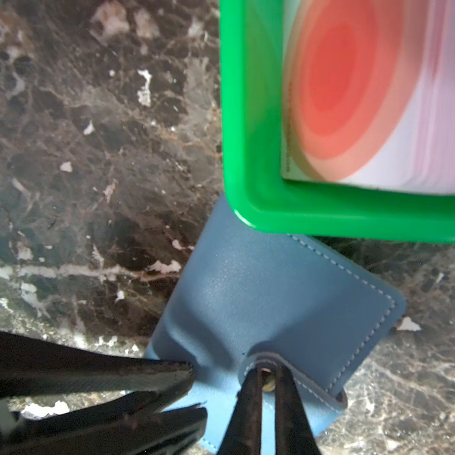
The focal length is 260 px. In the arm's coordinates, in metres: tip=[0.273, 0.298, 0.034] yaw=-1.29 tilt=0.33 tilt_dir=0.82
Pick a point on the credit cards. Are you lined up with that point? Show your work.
Credit cards: pixel (436, 98)
Where the gripper would land: (266, 380)
Offset right in the picture: about 0.036 m
Offset up in the picture: about 0.081 m
Picture right, in the arm's axes = (cos(yaw), sin(yaw)) = (cos(-1.29), sin(-1.29)) = (0.277, -0.961)
Picture up, in the arm's axes = (-sin(yaw), cos(yaw)) = (0.961, 0.277)
Move = offset right * picture right + offset up * picture up = 0.036 * (0.277, -0.961) + 0.081 * (0.961, 0.277) = (0.088, -0.012) m
New position = tip + move = (0.273, 0.298) + (0.088, -0.012) = (0.361, 0.286) m
Length of the move = sqrt(0.088^2 + (-0.012)^2) = 0.089 m
Lined up (within 0.02 m)? 0.089 >= 0.02, so no
